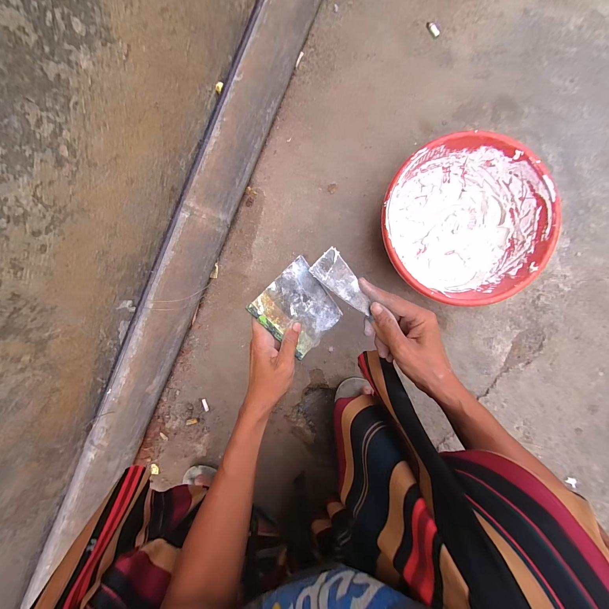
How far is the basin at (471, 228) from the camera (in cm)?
47.2
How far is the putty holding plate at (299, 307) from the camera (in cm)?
35.8
